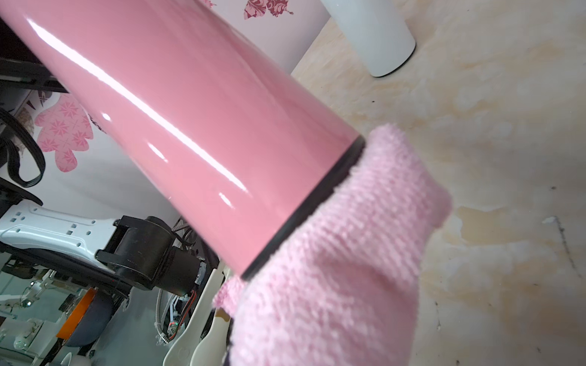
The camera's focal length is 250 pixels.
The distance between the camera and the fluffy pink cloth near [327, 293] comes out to 4.9 centimeters.
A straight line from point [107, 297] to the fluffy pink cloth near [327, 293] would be 83.5 centimeters long.
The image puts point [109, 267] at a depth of 32.9 centimeters.
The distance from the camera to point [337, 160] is 6.0 centimeters.
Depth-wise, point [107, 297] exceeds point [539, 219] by 47.1 centimeters.
